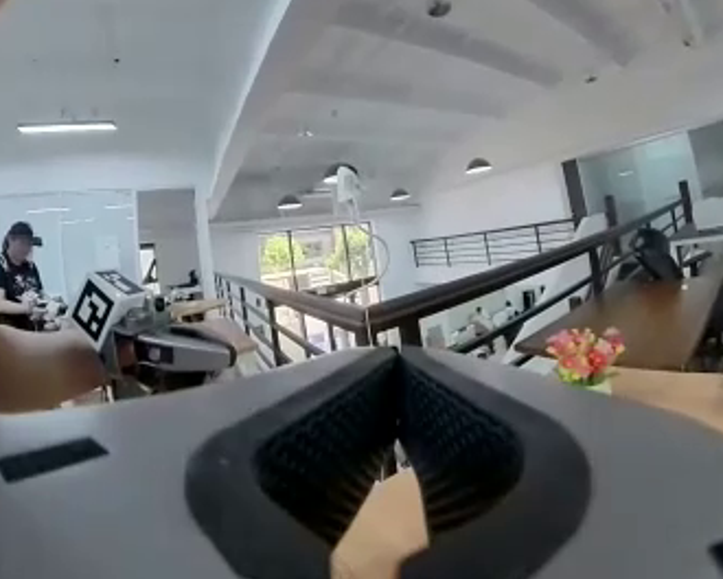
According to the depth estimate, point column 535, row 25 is 2.98 meters from the camera.
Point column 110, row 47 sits 2.64 meters from the camera.
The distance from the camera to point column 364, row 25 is 2.86 meters.
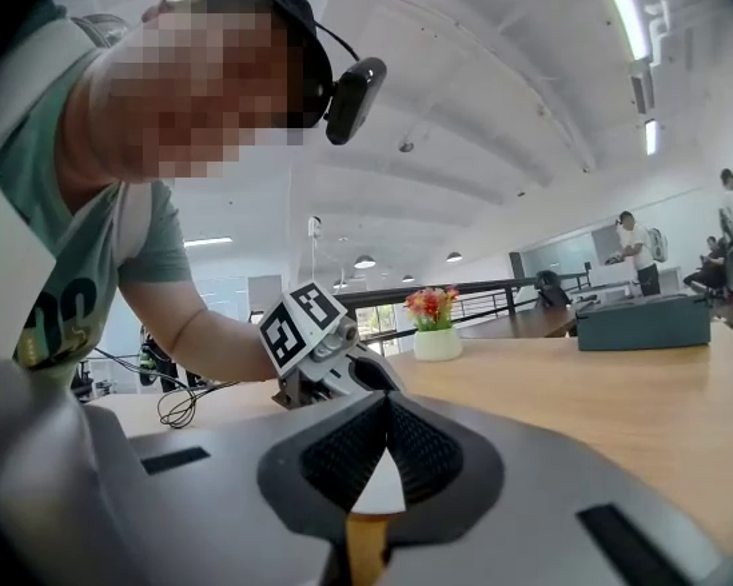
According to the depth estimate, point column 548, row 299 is 1.27 meters from the camera.
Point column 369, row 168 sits 3.46 meters from the camera.
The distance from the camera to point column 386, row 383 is 0.23 meters.
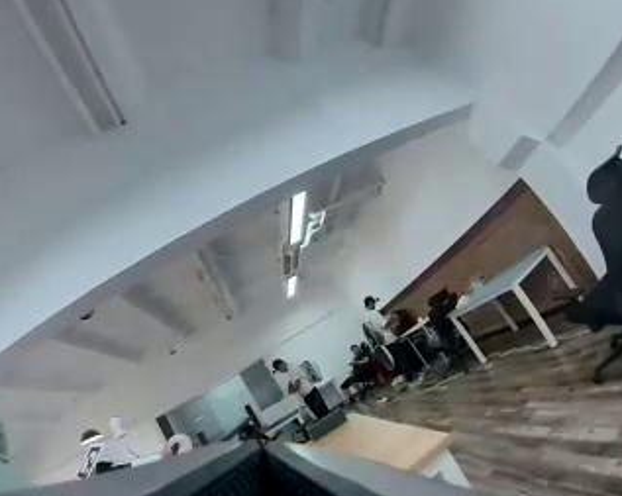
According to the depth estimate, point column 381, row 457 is 0.82 meters from the camera.
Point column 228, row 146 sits 1.98 meters from the camera.
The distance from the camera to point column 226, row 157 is 1.93 meters.
